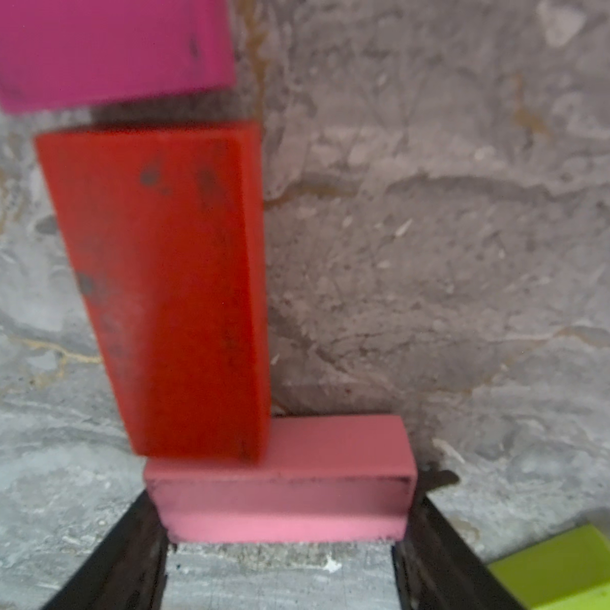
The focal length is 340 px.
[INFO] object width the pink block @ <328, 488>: 0.03 meters.
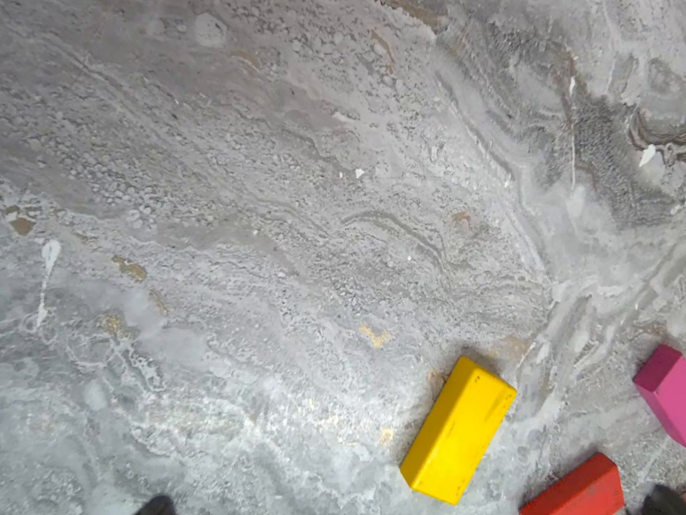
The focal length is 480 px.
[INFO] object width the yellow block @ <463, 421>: 0.03 meters.
